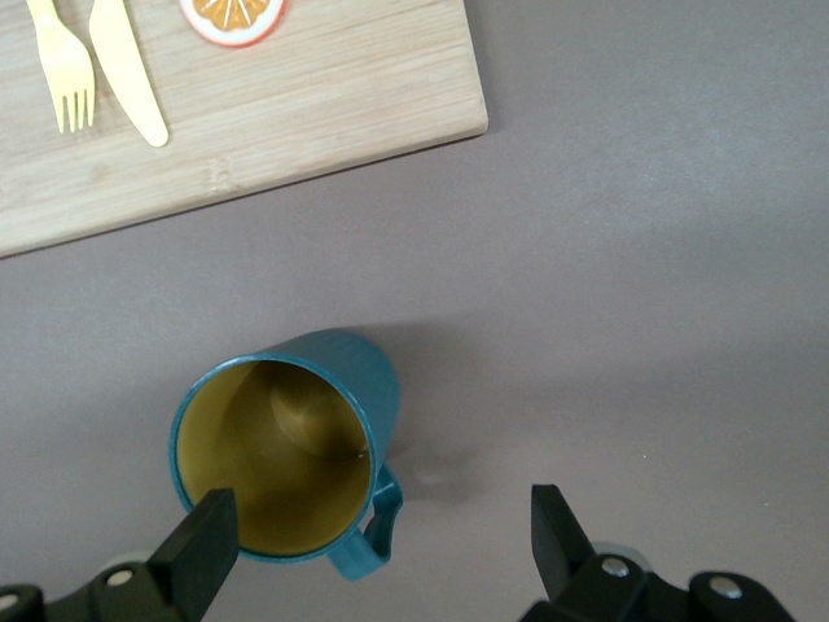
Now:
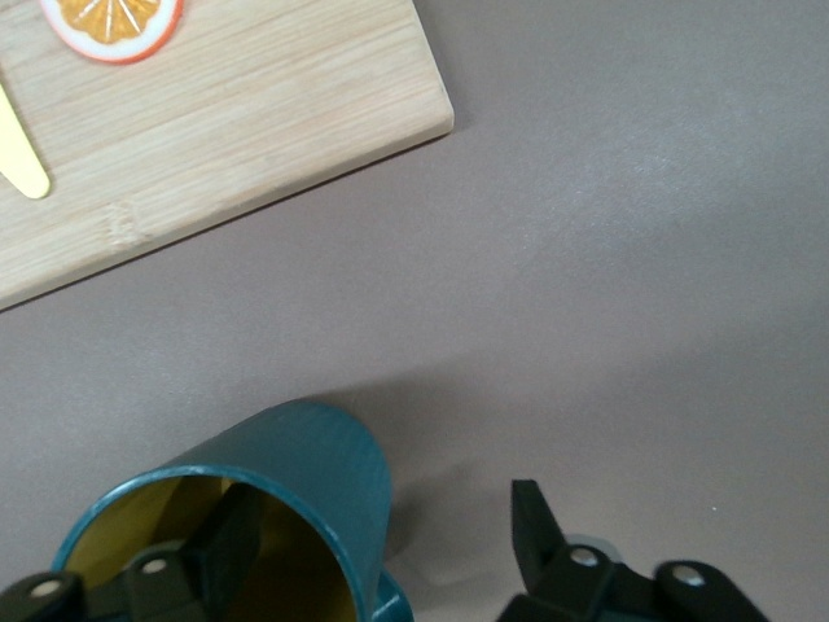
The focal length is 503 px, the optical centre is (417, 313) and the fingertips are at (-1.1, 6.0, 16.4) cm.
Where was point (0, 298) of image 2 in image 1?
[122, 220]
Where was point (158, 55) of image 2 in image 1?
[262, 43]
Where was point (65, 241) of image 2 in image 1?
[175, 182]
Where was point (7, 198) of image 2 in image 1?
[134, 143]
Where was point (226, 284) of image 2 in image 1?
[291, 231]
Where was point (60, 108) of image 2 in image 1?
[181, 76]
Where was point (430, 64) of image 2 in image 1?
[475, 78]
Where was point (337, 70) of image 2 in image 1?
[401, 74]
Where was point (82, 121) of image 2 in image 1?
[197, 89]
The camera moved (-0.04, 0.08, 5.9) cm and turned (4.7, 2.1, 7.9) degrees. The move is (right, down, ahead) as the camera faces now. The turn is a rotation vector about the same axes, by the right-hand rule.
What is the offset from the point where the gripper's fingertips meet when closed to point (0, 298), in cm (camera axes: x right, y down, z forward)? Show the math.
Match in image 1: (122, 220)
Lens distortion: small
Without the rotation = (122, 220) rotated by (-4.7, -2.1, -7.9) degrees = (92, 303)
Disparity in x = 92 − 0 = 92 px
Pixels from centre = 92 − 417 = -325 px
Depth = (focal length × move right − pixels from centre × move ahead) / disparity = (503 × (-0.04) − (-325) × 5.9) / 92 = (-20.12 − (-1917.5)) / 92 = 1897.38 / 92 = 20.6 cm
Right of the camera ≈ -17.3 cm
Down from the camera ≈ -0.6 cm
Offset = (right, down, depth) − fingertips = (-17.3, -0.6, 20.6) − (-1.1, 6.0, 16.4) = (-16.2, -6.6, 4.2) cm
Between the fingers? no
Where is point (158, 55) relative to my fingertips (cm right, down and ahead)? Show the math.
Match in image 1: (262, 43)
Lens distortion: small
Without the rotation = (262, 43) rotated by (-4.7, -2.1, -7.9) degrees = (216, 115)
Disparity in y = 115 − 55 = 60 px
Pixels from centre = 115 − 313 = -198 px
Depth = (focal length × move down − pixels from centre × move ahead) / disparity = (503 × 0.08 − (-198) × 5.9) / 60 = (40.24 − (-1168.2)) / 60 = 1208.44 / 60 = 20.1 cm
Right of the camera ≈ -10.4 cm
Down from the camera ≈ -10.4 cm
Offset = (right, down, depth) − fingertips = (-10.4, -10.4, 20.1) − (-1.1, 6.0, 16.4) = (-9.3, -16.4, 3.7) cm
Between the fingers? no
